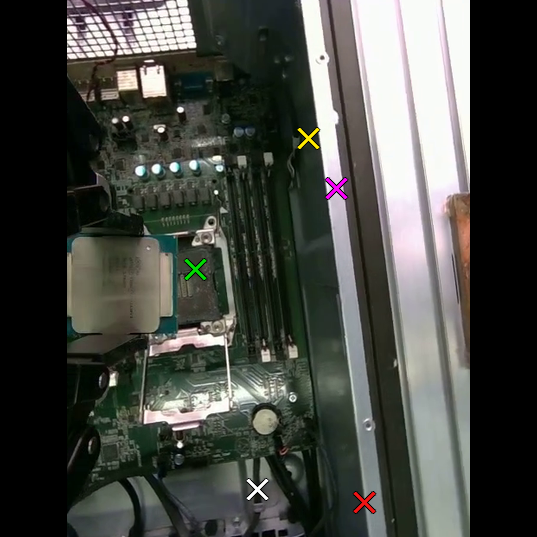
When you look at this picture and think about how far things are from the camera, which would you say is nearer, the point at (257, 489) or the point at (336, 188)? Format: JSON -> {"result": "point at (336, 188)"}
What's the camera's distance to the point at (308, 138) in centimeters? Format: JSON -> {"result_cm": 20.4}
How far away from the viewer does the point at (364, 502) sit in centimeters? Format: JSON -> {"result_cm": 12.6}
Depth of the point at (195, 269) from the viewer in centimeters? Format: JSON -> {"result_cm": 26.7}
